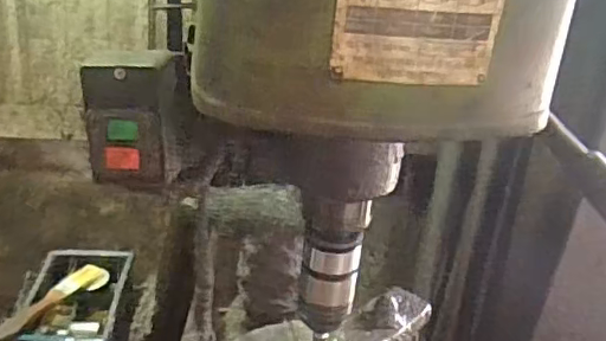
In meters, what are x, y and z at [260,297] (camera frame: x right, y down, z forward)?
(-0.048, 0.145, 0.763)

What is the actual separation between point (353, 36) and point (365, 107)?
0.04 meters

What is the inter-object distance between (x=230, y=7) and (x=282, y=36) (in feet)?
0.10

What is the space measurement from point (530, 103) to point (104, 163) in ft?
0.93

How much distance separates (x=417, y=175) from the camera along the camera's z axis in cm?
151.4

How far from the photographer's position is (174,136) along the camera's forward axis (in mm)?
498

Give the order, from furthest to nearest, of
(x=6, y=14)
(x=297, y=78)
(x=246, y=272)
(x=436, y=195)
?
(x=436, y=195) → (x=6, y=14) → (x=246, y=272) → (x=297, y=78)

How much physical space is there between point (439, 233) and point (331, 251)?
3.292 ft

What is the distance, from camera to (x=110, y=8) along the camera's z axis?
128.7cm

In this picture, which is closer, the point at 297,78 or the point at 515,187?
the point at 297,78

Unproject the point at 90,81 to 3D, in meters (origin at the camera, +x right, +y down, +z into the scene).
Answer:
(-0.144, -0.061, 0.452)

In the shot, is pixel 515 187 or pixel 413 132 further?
pixel 515 187

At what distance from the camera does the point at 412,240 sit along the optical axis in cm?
157.3

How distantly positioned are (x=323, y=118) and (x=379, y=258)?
51.37 inches

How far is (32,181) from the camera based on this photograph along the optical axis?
4.757 feet

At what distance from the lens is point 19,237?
1502mm

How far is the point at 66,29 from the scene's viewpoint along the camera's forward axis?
127.9 centimetres

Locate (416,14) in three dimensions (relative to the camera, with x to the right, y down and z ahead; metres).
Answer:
(0.056, -0.078, 0.341)

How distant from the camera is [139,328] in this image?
2.387 feet

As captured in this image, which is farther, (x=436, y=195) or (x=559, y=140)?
(x=436, y=195)

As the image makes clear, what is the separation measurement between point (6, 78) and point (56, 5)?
7.33 inches

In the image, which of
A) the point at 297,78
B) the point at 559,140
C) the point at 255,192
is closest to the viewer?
the point at 297,78

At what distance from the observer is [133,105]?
455mm
